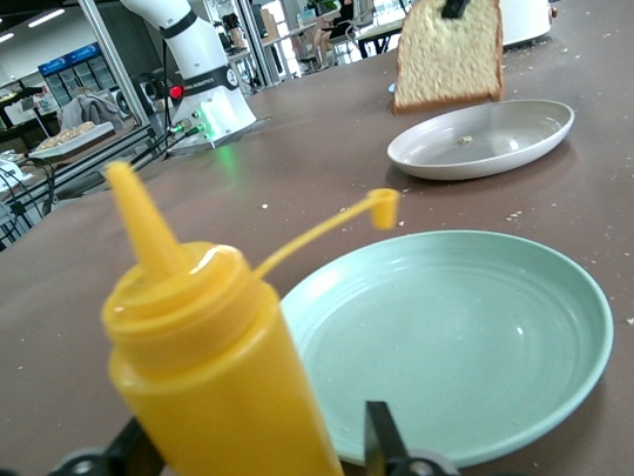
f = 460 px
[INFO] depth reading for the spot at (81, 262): 608 mm.
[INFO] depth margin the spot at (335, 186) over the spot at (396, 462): 463 mm.
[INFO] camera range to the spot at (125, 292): 96 mm.
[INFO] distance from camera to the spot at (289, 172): 687 mm.
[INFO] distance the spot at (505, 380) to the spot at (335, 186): 375 mm.
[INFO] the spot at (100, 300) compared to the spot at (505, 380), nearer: The spot at (505, 380).
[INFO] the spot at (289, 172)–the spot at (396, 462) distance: 596 mm.
